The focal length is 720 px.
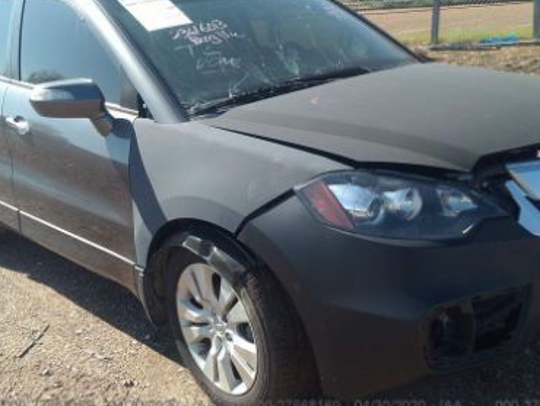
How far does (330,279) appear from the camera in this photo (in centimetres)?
248

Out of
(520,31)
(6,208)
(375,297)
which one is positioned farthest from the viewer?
(520,31)

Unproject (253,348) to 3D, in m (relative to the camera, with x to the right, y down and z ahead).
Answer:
(-0.07, 0.57, 2.83)

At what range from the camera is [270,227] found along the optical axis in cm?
259

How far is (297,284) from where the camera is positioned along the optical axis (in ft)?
8.37

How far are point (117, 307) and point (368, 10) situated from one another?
1587cm

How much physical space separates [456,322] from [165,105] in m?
1.51

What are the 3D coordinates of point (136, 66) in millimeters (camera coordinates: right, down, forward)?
(-601, -613, 3248)

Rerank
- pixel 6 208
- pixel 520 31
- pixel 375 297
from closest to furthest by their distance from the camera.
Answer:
pixel 375 297 → pixel 6 208 → pixel 520 31

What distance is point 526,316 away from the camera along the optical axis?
8.23ft

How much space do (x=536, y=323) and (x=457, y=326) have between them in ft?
0.94

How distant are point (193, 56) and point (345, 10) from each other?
1.38 metres

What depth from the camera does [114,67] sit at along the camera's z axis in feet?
11.0

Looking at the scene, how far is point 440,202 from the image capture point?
97.9 inches

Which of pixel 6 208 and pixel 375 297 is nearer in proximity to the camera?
pixel 375 297

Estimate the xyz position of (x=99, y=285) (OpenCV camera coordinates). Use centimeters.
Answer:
(-108, 53, 454)

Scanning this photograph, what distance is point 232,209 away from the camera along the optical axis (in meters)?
2.70

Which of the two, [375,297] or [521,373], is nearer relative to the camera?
[375,297]

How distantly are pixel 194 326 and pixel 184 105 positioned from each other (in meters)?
0.96

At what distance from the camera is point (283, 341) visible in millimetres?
2672

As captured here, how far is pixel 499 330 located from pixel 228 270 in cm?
100

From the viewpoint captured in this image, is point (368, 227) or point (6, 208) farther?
point (6, 208)

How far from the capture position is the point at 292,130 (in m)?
2.78
